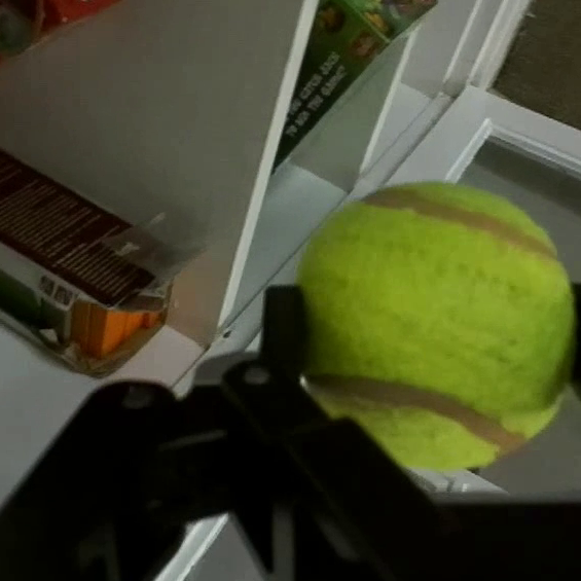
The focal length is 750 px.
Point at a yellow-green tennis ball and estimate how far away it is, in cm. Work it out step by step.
Pixel: (433, 280)
Opposite edges: (429, 183), (446, 469)
Apparent size = √((446 − 429)² + (469 − 183)²) = 287 px
Actual size ≈ 5.9 cm
Distance from the camera = focal length × actual size ÷ apparent size = 750 × 5.9 ÷ 287 = 15.4 cm
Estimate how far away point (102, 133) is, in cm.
54.2
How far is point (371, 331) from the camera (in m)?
0.15
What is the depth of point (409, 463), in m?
0.15
